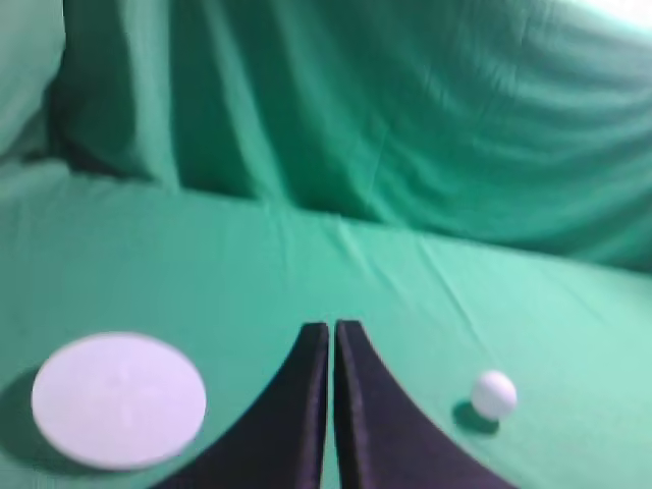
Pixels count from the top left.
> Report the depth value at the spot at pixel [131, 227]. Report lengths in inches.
23.2 in.
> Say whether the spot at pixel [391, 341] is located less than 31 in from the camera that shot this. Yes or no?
Yes.
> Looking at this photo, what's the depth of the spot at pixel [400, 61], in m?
0.700 m.
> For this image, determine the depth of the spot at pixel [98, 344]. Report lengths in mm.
393 mm.
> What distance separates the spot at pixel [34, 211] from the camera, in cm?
56.1 cm.
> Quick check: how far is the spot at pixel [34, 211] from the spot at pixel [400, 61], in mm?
498 mm.
